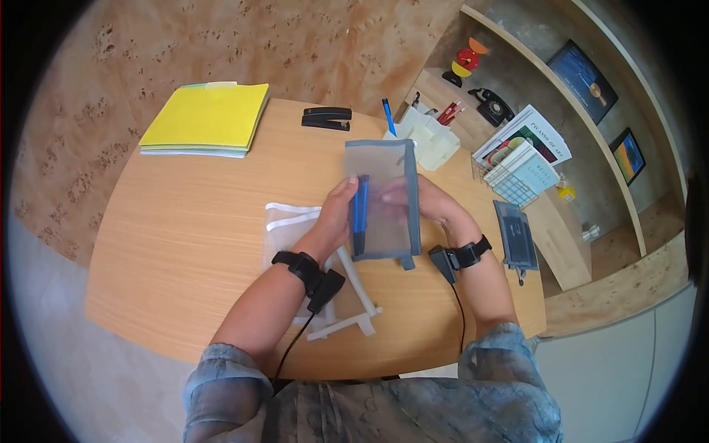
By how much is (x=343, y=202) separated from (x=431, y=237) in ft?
0.680

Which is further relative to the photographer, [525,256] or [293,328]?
[525,256]

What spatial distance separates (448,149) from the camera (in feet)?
1.746

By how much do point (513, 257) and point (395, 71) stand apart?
1.061m

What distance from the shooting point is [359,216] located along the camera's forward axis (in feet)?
1.279

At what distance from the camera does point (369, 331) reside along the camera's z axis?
330mm

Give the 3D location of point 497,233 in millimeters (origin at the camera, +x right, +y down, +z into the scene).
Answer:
(402, 10, 562)

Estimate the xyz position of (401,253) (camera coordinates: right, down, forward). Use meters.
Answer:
(0.076, 0.041, 0.380)

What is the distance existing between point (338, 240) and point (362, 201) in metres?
0.081

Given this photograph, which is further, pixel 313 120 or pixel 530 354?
pixel 313 120

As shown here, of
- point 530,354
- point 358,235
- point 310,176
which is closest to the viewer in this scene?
point 530,354

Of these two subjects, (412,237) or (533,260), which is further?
(533,260)

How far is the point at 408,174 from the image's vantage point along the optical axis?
350 millimetres

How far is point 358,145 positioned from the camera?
37.3cm

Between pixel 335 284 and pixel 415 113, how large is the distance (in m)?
0.415

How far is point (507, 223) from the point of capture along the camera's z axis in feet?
1.887

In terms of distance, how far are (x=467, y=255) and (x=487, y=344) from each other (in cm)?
15.0

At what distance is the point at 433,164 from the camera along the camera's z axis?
1.803 feet

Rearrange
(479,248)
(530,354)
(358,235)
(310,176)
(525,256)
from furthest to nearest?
1. (525,256)
2. (310,176)
3. (358,235)
4. (479,248)
5. (530,354)

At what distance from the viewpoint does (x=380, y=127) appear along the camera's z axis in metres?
0.563

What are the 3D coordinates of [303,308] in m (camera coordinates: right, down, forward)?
(-0.083, 0.123, 0.334)

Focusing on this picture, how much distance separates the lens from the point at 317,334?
31.9cm

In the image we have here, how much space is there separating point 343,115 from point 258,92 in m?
0.222
